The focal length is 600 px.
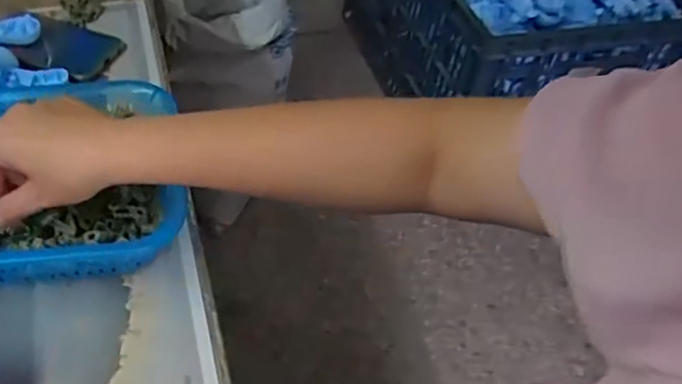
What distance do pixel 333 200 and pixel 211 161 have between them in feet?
0.27

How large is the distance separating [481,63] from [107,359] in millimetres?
1055

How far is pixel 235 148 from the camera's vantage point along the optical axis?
37.5 centimetres

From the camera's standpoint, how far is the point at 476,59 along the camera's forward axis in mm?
1267

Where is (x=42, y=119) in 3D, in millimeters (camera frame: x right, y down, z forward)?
(-201, -48, 386)

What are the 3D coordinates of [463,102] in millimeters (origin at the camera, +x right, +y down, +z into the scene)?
(70, -52, 377)

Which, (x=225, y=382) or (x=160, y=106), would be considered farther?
(x=160, y=106)

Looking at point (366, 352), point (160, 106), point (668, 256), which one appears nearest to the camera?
point (668, 256)

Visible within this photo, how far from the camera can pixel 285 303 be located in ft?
4.06

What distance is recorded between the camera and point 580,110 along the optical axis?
30.6 cm

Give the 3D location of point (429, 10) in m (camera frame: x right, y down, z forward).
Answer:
(0.190, -0.407, 1.442)

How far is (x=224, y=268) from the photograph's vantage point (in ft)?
4.05

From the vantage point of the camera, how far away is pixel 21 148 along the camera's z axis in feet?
1.24

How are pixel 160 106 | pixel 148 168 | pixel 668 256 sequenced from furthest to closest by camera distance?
1. pixel 160 106
2. pixel 148 168
3. pixel 668 256

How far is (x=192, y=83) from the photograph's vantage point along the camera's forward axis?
122.4 cm

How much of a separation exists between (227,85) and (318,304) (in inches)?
19.39

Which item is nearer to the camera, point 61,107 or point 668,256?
point 668,256

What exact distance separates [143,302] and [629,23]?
130.3cm

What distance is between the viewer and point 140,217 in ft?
1.50

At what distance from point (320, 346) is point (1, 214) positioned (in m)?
0.87

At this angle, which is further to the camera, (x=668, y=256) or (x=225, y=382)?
(x=225, y=382)

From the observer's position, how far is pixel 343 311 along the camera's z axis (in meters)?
1.26

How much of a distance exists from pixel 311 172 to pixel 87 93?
238 millimetres
